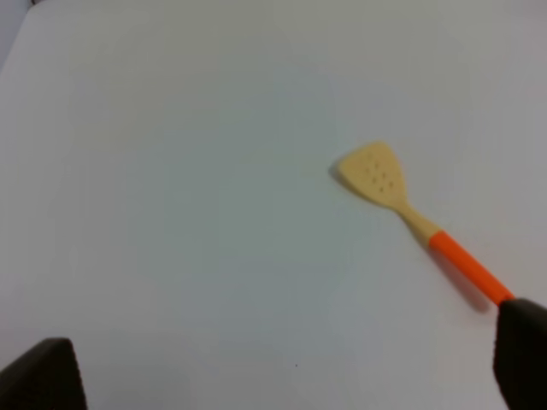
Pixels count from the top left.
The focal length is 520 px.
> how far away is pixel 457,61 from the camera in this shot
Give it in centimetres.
around 56.0 cm
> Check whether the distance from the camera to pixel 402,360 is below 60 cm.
yes
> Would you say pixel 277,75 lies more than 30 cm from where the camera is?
yes
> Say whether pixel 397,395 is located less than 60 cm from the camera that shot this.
yes
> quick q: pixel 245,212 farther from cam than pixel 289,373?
yes
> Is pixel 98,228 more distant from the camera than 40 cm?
yes
